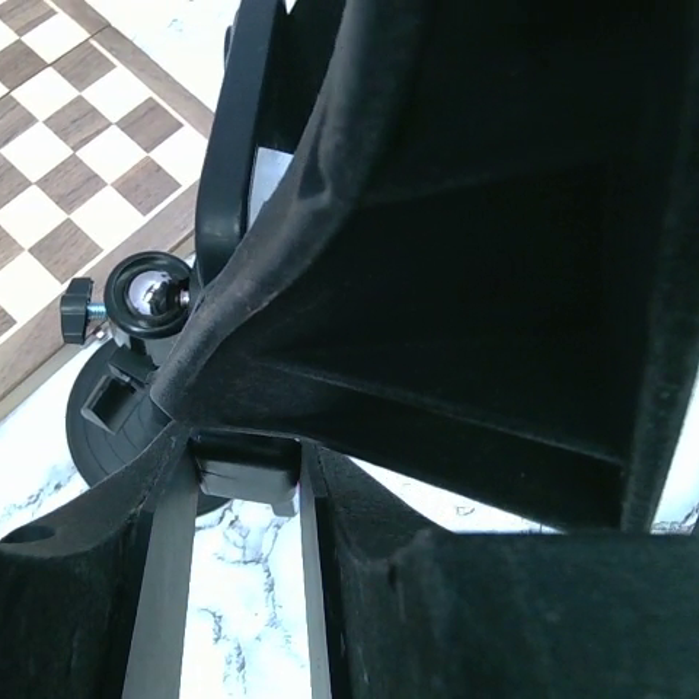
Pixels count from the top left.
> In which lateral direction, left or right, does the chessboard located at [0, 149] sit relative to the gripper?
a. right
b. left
b
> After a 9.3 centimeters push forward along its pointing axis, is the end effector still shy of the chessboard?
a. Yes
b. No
a
